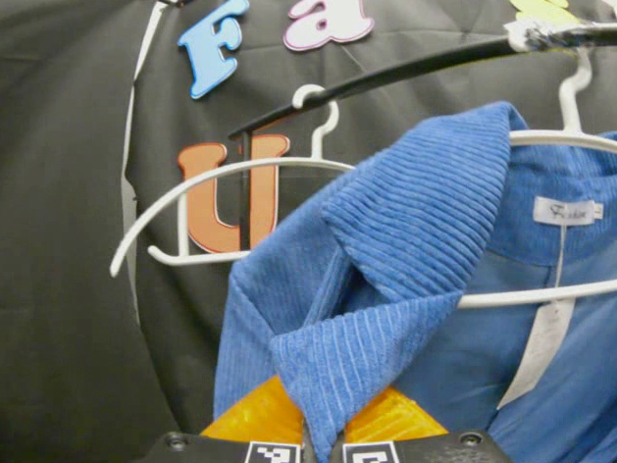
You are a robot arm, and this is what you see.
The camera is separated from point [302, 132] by 62.1 cm.
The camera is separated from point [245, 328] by 14.9 cm.
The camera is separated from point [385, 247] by 10.6 cm.
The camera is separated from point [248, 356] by 14.6 cm.
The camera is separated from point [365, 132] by 57.6 cm.
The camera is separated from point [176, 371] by 77.7 cm.
